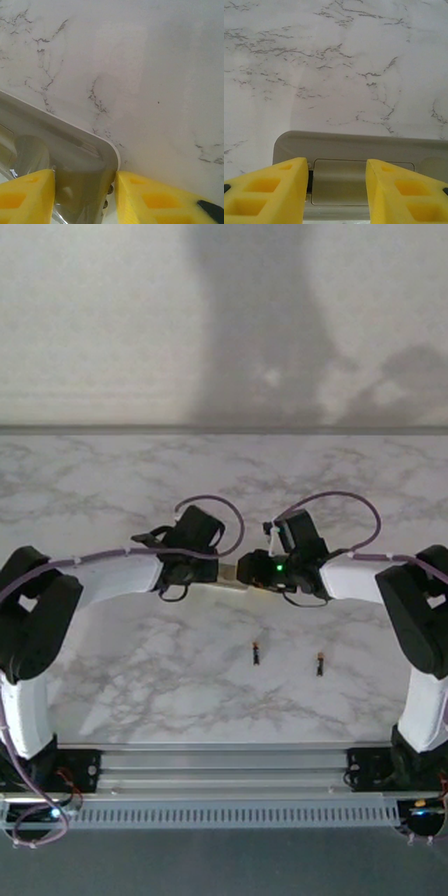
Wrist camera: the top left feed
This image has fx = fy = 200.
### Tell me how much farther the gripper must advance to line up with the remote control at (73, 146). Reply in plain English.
Counting only the direction the gripper points, the remote control at (73, 146) is ahead of the jaw tips by 0.9 cm.

